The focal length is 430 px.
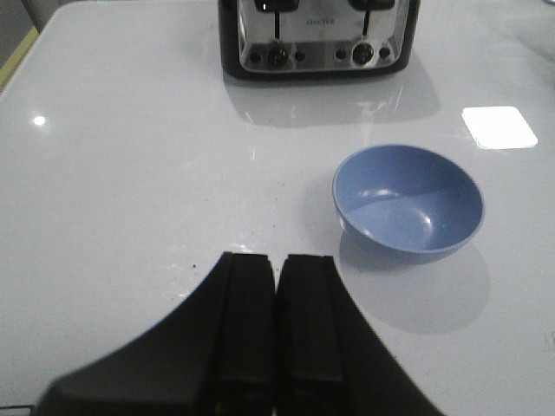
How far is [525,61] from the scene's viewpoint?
0.62 m

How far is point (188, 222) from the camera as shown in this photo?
0.43 metres

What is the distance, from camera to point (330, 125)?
21.13 inches

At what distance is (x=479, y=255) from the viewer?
40.8cm

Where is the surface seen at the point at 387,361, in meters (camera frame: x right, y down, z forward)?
(0.019, 0.030, 0.076)

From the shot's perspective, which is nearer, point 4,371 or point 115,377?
point 115,377

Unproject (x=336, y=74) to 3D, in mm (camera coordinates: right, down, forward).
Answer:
(80, -157, 583)

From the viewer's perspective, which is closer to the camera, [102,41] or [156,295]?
[156,295]

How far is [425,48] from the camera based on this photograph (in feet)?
2.15

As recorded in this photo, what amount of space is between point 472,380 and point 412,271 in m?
0.10

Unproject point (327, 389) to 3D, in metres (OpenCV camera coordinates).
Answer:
(0.008, 0.033, 0.070)

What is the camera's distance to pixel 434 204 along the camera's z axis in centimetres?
43.0

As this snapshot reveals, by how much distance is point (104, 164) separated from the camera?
493 millimetres

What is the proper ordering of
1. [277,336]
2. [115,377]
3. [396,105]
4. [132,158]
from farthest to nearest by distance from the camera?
[396,105], [132,158], [277,336], [115,377]

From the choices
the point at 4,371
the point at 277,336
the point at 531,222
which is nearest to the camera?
the point at 277,336

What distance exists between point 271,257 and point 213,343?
1.093 ft

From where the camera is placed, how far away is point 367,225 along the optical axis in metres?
0.43

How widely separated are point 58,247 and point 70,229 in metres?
0.02

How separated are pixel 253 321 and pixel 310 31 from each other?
510 millimetres

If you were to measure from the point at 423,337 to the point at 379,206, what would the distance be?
0.14m

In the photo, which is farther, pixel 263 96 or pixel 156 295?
pixel 263 96

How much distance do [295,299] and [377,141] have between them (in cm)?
44.5

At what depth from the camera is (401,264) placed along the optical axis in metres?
0.40
